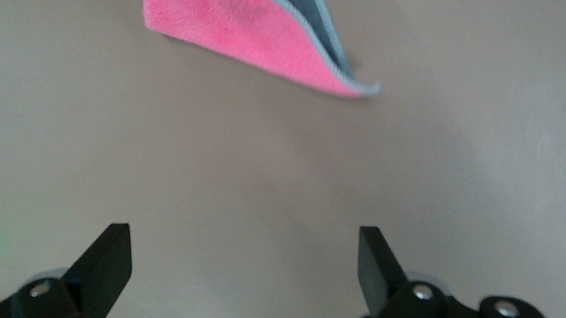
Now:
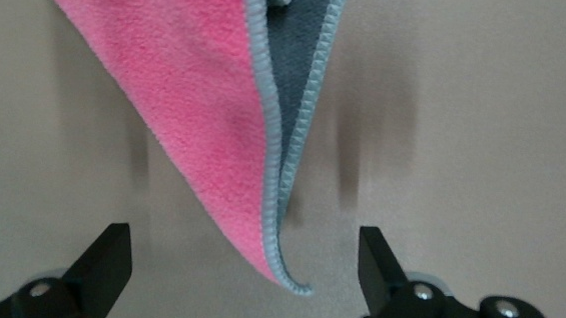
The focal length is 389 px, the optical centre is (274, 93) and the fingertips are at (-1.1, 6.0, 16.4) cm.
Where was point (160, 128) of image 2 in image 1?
[258, 60]
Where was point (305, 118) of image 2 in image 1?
[323, 11]
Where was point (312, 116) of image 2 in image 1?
[326, 8]
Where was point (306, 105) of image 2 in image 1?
[319, 3]
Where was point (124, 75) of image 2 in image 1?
[226, 48]
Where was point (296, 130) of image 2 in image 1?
[323, 20]
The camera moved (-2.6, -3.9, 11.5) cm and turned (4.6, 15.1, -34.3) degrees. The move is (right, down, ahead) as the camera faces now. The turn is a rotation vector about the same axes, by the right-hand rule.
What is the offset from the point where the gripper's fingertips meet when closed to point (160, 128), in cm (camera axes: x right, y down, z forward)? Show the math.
Same point in image 1: (258, 60)
Lens distortion: small
Without the rotation = (258, 60) rotated by (-4.6, -15.1, 34.3) degrees = (172, 55)
Disparity in y = 55 - 128 = -73 px
Pixels from centre = 55 - 93 = -38 px
Depth = (focal length * move down - pixels from centre * move ahead) / disparity = (389 * (-3.9) - (-38) * 11.5) / (-73) = (-1517.1 - (-437)) / (-73) = -1080.1 / (-73) = 14.8 cm
Right of the camera = (x - centre x) * depth / focal length = (160 - 274) * 14.8 / 389 = -4.3 cm
Down from the camera = (y - centre y) * depth / focal length = (128 - 93) * 14.8 / 389 = 1.3 cm
Offset = (right, down, depth) - fingertips = (-4.3, 1.3, 14.8) - (-1.1, 6.0, 16.4) = (-3.2, -4.7, -1.6) cm
Would the fingertips close on that exact spot? no
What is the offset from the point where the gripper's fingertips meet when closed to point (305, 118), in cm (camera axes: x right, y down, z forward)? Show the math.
Same point in image 1: (323, 11)
Lens distortion: small
Without the rotation = (323, 11) rotated by (-4.6, -15.1, 34.3) degrees = (254, 54)
Disparity in y = 54 - 118 = -64 px
Pixels from centre = 54 - 93 = -39 px
Depth = (focal length * move down - pixels from centre * move ahead) / disparity = (389 * (-3.9) - (-39) * 11.5) / (-64) = (-1517.1 - (-448.5)) / (-64) = -1068.6 / (-64) = 16.7 cm
Right of the camera = (x - centre x) * depth / focal length = (305 - 274) * 16.7 / 389 = 1.3 cm
Down from the camera = (y - centre y) * depth / focal length = (118 - 93) * 16.7 / 389 = 1.1 cm
Offset = (right, down, depth) - fingertips = (1.3, 1.1, 16.7) - (-1.1, 6.0, 16.4) = (2.4, -4.9, 0.3) cm
Would the fingertips close on that exact spot? no
